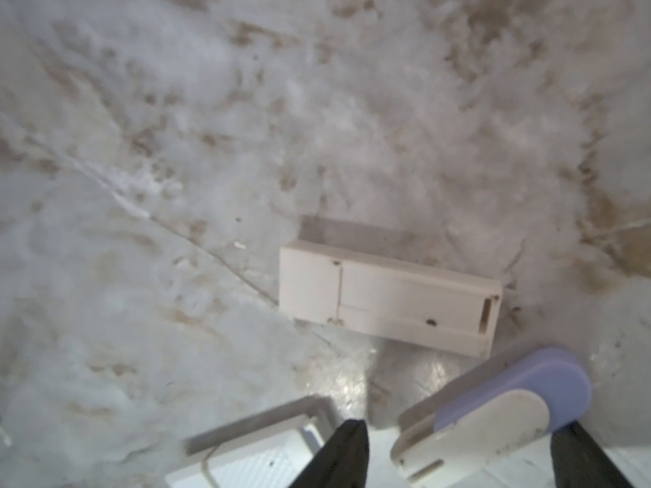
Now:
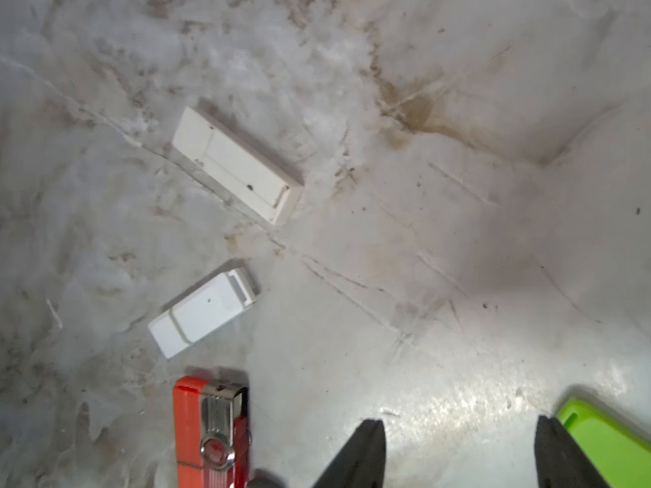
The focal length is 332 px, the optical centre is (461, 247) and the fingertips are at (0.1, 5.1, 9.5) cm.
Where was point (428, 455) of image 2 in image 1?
out of view
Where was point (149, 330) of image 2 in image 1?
[166, 482]
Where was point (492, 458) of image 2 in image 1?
out of view
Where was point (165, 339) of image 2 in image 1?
out of view
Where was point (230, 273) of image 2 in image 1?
[306, 427]
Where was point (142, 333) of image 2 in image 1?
[149, 468]
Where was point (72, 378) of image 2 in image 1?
out of view
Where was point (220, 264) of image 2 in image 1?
[281, 401]
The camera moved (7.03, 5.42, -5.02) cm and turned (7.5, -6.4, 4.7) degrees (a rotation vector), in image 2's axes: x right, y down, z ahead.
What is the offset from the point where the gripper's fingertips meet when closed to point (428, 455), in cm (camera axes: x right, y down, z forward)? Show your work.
Same point in image 1: out of view, so can't triangulate
Depth by eye ≈ 14.5 cm
Right of the camera ≈ -1.5 cm
Down from the camera ≈ 8.5 cm
From the fingertips = (right, down, depth) − fingertips = (-1.5, 8.5, 14.5) − (0.1, 5.1, 9.5) = (-1.6, 3.4, 5.0) cm
Between the fingers? no
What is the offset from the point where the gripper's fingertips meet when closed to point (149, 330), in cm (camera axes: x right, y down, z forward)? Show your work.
Same point in image 1: (166, 482)
Lens distortion: small
Without the rotation = (166, 482) rotated by (-7.5, 6.4, -4.7) degrees = (221, 552)
Parallax in y = 552 − 330 = 222 px
Pixels from centre = 552 − 247 = 305 px
Depth = (focal length × move down − pixels from centre × move ahead) ÷ parallax = (332 × 5.42 − 305 × (-5.02)) ÷ 222 = (1799.44 − (-1531.1)) ÷ 222 = 3330.54 ÷ 222 = 15.0 cm
Right of the camera ≈ -14.2 cm
Down from the camera ≈ 3.5 cm
From the fingertips = (right, down, depth) − fingertips = (-14.2, 3.5, 15.0) − (0.1, 5.1, 9.5) = (-14.3, -1.6, 5.5) cm
Between the fingers? no
